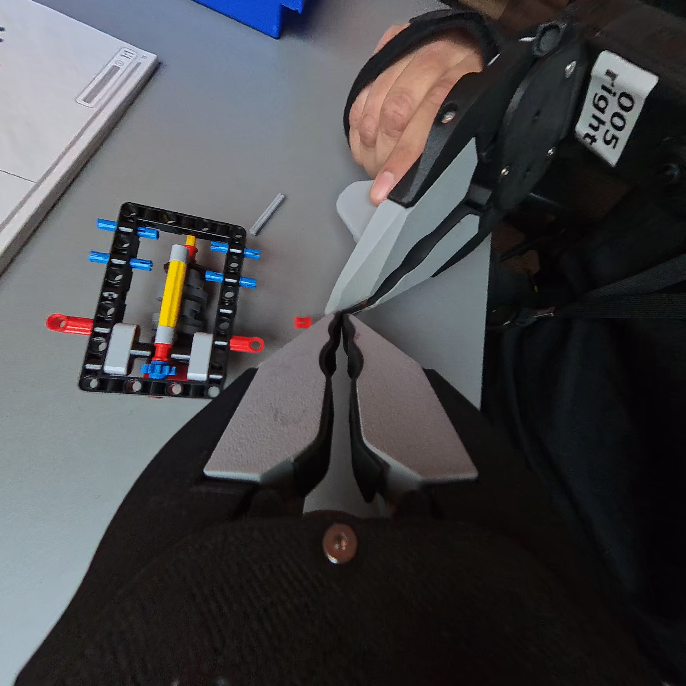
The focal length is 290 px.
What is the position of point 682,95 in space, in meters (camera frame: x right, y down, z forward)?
(0.122, -0.089, 0.103)

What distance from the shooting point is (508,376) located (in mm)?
253

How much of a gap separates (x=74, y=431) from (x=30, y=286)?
0.259 ft

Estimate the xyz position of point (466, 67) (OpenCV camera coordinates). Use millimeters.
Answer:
(58, -130, 136)

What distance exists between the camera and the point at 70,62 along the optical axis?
0.610 feet

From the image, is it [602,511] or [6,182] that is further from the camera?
[602,511]

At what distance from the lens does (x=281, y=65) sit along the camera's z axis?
0.25 metres

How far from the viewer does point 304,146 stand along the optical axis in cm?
22.6

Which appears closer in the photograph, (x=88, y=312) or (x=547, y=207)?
(x=88, y=312)

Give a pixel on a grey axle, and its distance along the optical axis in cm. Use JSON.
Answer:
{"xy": [267, 214], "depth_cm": 19.3}

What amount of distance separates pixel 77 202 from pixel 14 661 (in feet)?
0.69

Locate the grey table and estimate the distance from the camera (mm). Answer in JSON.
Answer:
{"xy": [93, 457], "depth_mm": 132}

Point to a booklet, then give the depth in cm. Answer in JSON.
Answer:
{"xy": [48, 122], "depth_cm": 17.0}

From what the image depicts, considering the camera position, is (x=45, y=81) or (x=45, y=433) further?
(x=45, y=81)

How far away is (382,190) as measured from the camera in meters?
0.14

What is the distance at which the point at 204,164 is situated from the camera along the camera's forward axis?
0.20 metres

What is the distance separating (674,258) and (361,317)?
21.5 centimetres

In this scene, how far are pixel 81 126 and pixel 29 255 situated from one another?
0.09 meters

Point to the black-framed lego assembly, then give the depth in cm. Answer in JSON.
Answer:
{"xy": [163, 301], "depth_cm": 13.3}

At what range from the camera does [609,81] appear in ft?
0.41

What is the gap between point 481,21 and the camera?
0.426 ft
